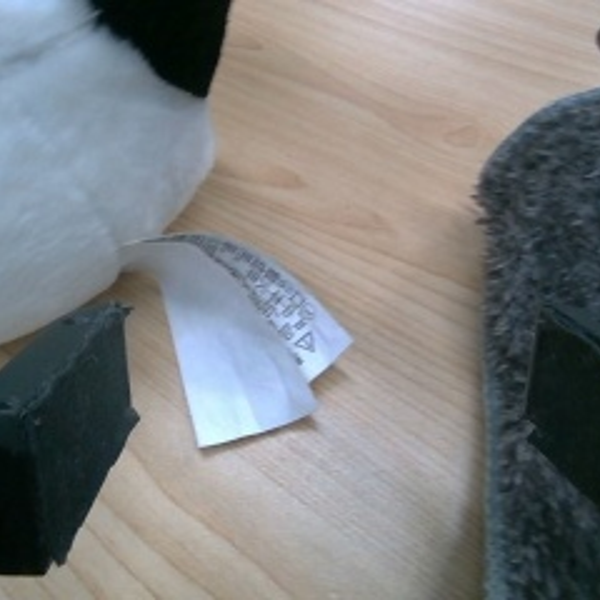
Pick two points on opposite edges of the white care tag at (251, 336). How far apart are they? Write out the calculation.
Real size ~ 5.9 cm
Opposite edges: (209, 235), (287, 422)
Apparent size = sqrt((287 - 209)**2 + (422 - 235)**2) = 203 px
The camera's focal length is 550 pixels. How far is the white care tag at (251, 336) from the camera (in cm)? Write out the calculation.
Depth = focal length * real size / apparent size = 550 * 5.9 / 203 = 16.0 cm
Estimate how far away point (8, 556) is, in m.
0.065
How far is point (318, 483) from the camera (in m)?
0.143
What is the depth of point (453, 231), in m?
0.189
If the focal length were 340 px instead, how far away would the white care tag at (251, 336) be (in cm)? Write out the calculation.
Depth = focal length * real size / apparent size = 340 * 5.9 / 203 = 9.9 cm
